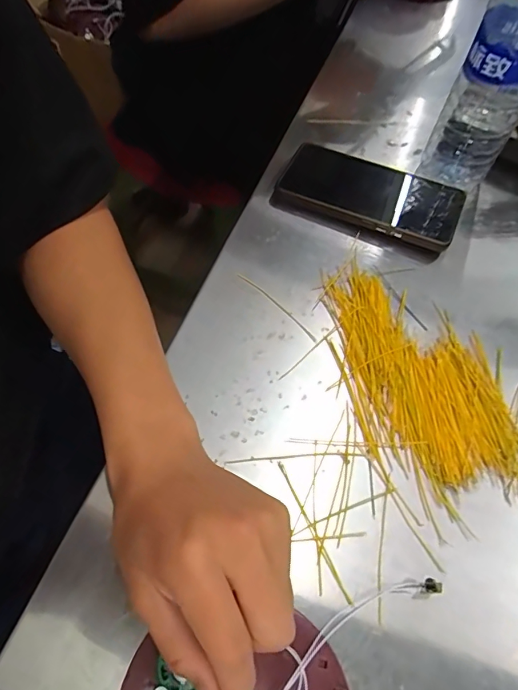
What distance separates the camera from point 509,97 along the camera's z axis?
14.85 inches

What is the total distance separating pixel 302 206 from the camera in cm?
43.5

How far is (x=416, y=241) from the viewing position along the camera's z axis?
16.16 inches

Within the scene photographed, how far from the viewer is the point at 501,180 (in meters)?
0.496

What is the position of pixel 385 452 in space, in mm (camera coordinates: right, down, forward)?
(87, 76, 312)

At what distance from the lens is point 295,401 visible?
12.94 inches

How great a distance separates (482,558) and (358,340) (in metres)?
0.167

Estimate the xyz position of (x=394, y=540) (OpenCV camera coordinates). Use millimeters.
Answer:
(86, 125, 283)

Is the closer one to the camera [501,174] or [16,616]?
[16,616]

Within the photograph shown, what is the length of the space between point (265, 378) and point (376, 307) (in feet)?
0.361

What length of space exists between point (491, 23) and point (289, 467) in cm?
38.7

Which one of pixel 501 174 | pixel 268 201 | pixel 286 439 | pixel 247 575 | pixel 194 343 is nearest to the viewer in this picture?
pixel 247 575

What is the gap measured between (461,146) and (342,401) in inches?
10.38

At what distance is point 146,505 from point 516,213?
19.39 inches

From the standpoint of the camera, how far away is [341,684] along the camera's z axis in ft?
0.772

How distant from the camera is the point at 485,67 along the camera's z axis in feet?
1.203

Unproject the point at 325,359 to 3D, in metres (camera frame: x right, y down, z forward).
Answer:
(0.050, 0.013, 0.349)

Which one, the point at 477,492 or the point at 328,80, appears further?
the point at 328,80

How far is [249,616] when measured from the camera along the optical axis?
0.643 ft

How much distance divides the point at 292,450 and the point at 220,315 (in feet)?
0.414

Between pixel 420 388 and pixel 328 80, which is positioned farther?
pixel 328 80

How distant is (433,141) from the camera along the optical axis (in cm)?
45.2

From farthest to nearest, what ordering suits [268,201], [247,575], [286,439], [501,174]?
[501,174] → [268,201] → [286,439] → [247,575]
